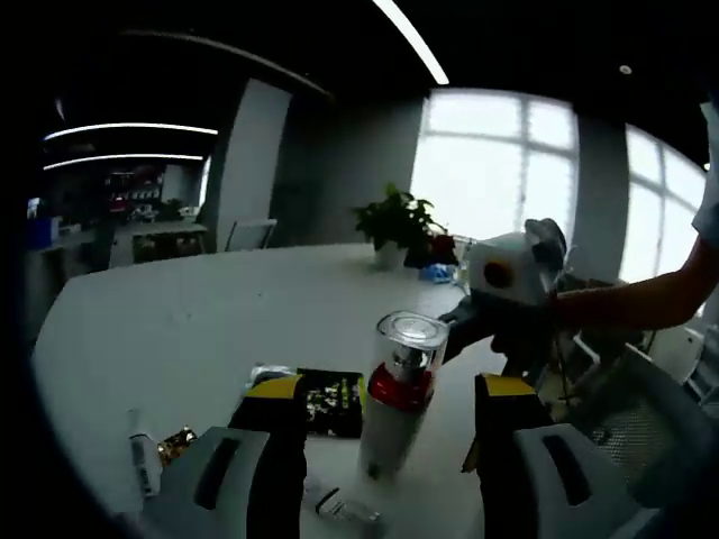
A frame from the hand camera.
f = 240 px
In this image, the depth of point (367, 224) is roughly 1.02 meters.
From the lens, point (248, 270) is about 0.72 meters away.
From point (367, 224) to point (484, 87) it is 2.34 meters.
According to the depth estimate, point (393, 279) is 0.89 meters from the camera.
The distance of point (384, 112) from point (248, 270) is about 2.52 meters.
